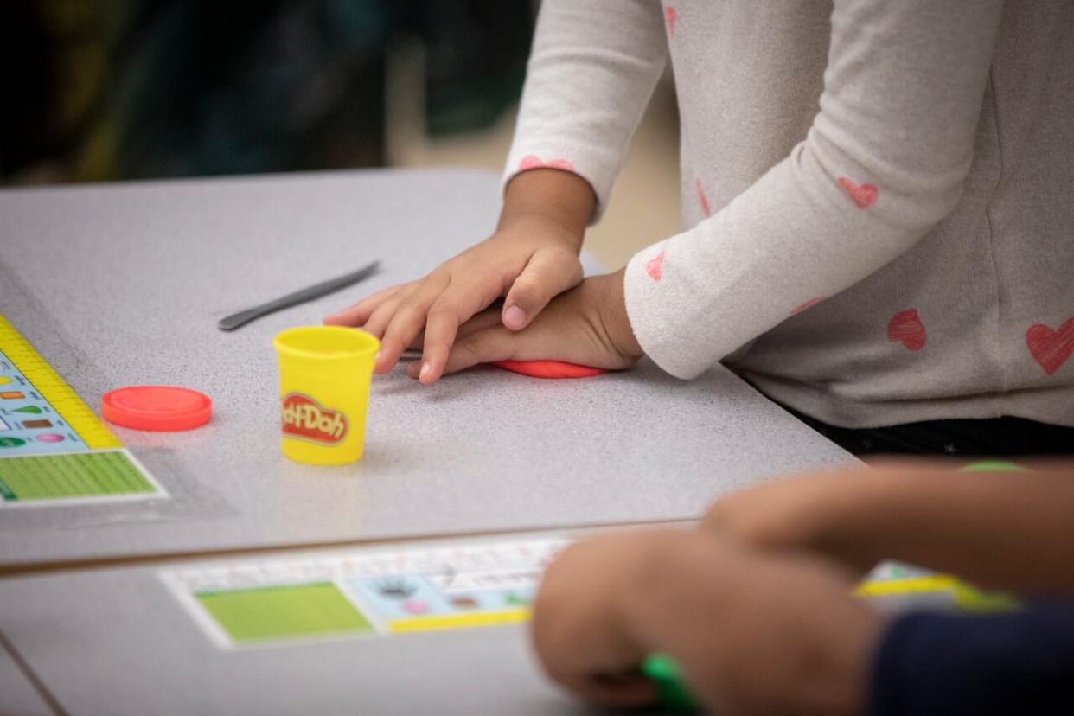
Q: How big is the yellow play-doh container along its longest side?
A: 0.07m.
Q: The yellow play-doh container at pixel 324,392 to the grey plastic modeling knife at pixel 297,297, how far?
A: 0.28m.
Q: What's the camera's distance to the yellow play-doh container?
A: 1.11m.
